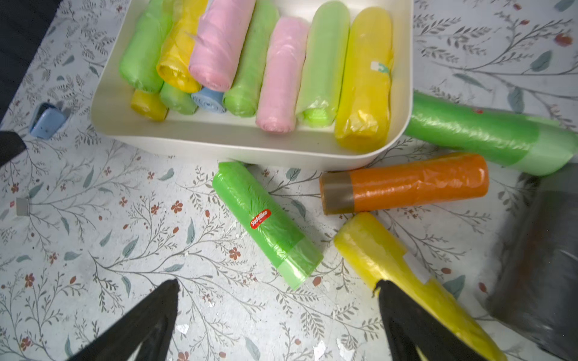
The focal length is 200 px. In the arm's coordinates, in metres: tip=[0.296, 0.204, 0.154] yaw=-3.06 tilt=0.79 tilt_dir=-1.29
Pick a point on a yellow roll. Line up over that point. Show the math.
Yellow roll: at (376, 254)
Where the gripper would land: (302, 269)
Error right in the picture ≈ 0.066 m
Error up in the picture ≈ 0.013 m
Picture right, in the arm's axes = (cos(yaw), sin(yaw)) = (cos(-3.06), sin(-3.06)) = (-0.997, -0.082)
Picture up, in the arm's axes = (-sin(yaw), cos(yaw)) = (0.082, -0.997)
Move = error right × picture right + error up × picture up = 0.066 × (-0.997, -0.082) + 0.013 × (0.082, -0.997) = (-0.065, -0.018) m
New position = tip + move = (0.296, 0.204) + (-0.065, -0.018) = (0.231, 0.186) m
Length of the move = √((-0.065)² + (-0.018)²) = 0.067 m
Lined up before moving (within 0.02 m)? 0.067 ≥ 0.02, so no
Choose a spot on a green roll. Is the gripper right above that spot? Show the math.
Green roll: at (293, 256)
Where the gripper would land: (302, 269)
Error right in the picture ≈ -0.008 m
Error up in the picture ≈ 0.010 m
Picture right, in the arm's axes = (cos(yaw), sin(yaw)) = (cos(-3.06), sin(-3.06)) = (-0.997, -0.082)
Picture up, in the arm's axes = (-sin(yaw), cos(yaw)) = (0.082, -0.997)
Move = error right × picture right + error up × picture up = -0.008 × (-0.997, -0.082) + 0.010 × (0.082, -0.997) = (0.009, -0.009) m
New position = tip + move = (0.296, 0.204) + (0.009, -0.009) = (0.305, 0.195) m
Length of the move = √(0.009² + (-0.009)²) = 0.013 m
Lined up (within 0.02 m)? 0.013 < 0.02, so yes
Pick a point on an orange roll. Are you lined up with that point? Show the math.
Orange roll: at (452, 177)
Where the gripper would land: (302, 269)
Error right in the picture ≈ 0.139 m
Error up in the picture ≈ 0.076 m
Picture right, in the arm's axes = (cos(yaw), sin(yaw)) = (cos(-3.06), sin(-3.06)) = (-0.997, -0.082)
Picture up, in the arm's axes = (-sin(yaw), cos(yaw)) = (0.082, -0.997)
Move = error right × picture right + error up × picture up = 0.139 × (-0.997, -0.082) + 0.076 × (0.082, -0.997) = (-0.132, -0.087) m
New position = tip + move = (0.296, 0.204) + (-0.132, -0.087) = (0.164, 0.117) m
Length of the move = √((-0.132)² + (-0.087)²) = 0.158 m
Lined up (within 0.02 m)? 0.158 ≥ 0.02, so no
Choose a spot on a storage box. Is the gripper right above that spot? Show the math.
Storage box: at (223, 137)
Where the gripper would land: (302, 269)
Error right in the picture ≈ -0.114 m
Error up in the picture ≈ 0.158 m
Picture right, in the arm's axes = (cos(yaw), sin(yaw)) = (cos(-3.06), sin(-3.06)) = (-0.997, -0.082)
Picture up, in the arm's axes = (-sin(yaw), cos(yaw)) = (0.082, -0.997)
Move = error right × picture right + error up × picture up = -0.114 × (-0.997, -0.082) + 0.158 × (0.082, -0.997) = (0.127, -0.148) m
New position = tip + move = (0.296, 0.204) + (0.127, -0.148) = (0.423, 0.056) m
Length of the move = √(0.127² + (-0.148)²) = 0.195 m
Lined up (within 0.02 m)? 0.195 ≥ 0.02, so no
